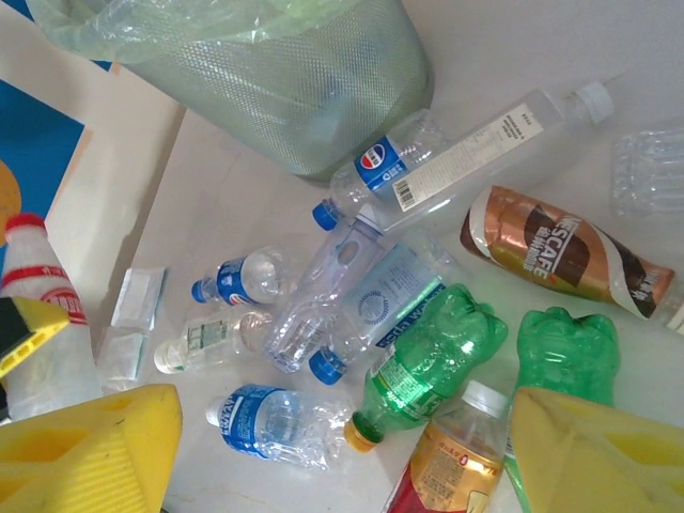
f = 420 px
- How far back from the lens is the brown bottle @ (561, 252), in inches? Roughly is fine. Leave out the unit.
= 11
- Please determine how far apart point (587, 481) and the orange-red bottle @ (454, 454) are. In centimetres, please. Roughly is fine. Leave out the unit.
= 23
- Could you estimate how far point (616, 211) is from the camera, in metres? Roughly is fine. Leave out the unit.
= 0.29
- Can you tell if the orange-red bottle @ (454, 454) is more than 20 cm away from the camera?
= yes
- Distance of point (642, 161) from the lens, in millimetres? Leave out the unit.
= 294
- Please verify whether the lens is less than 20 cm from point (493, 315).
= no
